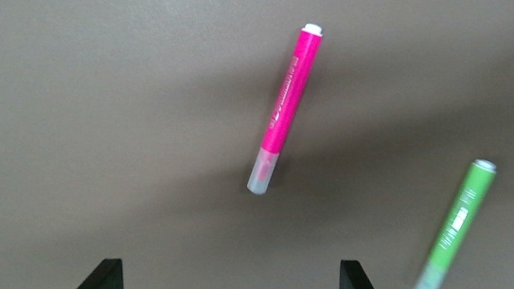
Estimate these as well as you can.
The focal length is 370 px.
the marker at (310, 37) distance from fingertips: 16 cm
